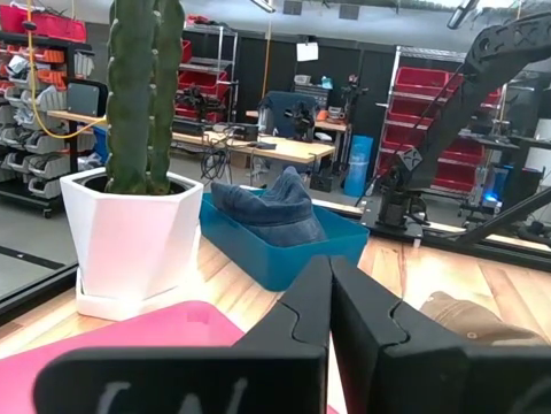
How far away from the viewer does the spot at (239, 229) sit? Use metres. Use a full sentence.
From the lens, the spot at (239, 229) is about 0.54 meters away.
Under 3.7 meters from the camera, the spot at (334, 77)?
No
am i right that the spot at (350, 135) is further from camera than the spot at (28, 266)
Yes
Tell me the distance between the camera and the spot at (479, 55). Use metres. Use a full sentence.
From the viewpoint of this photo, the spot at (479, 55) is 0.54 meters away.
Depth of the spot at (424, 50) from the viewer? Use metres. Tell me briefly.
The spot at (424, 50) sits 4.67 meters from the camera.
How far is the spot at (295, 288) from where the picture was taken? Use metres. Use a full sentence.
Along the camera's viewing axis, the spot at (295, 288) is 0.08 meters out.
